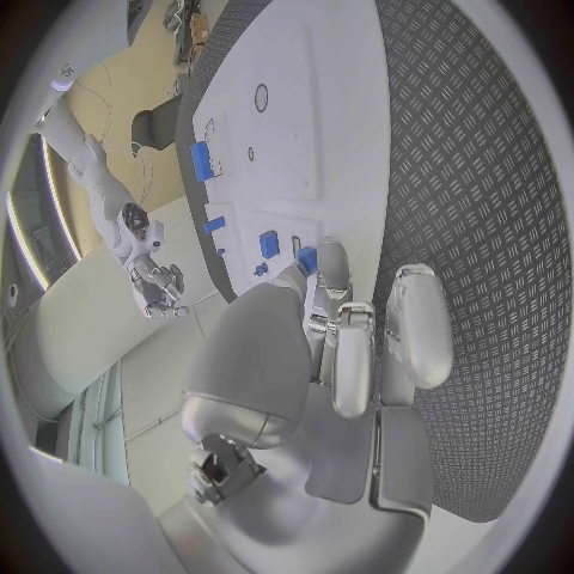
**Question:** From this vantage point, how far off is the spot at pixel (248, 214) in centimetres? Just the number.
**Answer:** 21.6

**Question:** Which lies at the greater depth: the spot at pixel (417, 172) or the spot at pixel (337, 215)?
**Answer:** spot at pixel (337, 215)

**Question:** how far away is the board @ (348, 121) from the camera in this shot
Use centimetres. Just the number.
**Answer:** 8.1

